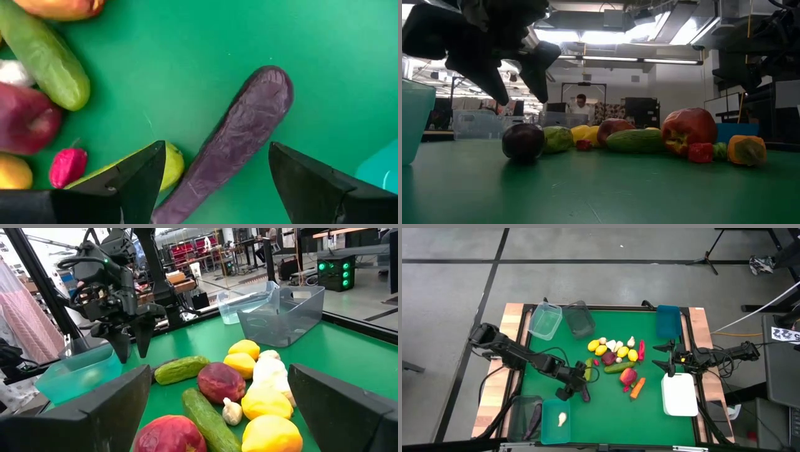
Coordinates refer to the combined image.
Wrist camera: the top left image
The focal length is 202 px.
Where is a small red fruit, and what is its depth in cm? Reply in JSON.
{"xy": [67, 167], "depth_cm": 18.2}
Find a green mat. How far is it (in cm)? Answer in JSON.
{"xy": [187, 56], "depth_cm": 20.0}
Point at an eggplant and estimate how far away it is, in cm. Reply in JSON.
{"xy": [239, 140], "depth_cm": 14.8}
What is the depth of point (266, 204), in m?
0.166
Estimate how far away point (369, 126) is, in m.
0.164
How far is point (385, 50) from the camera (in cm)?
17.3
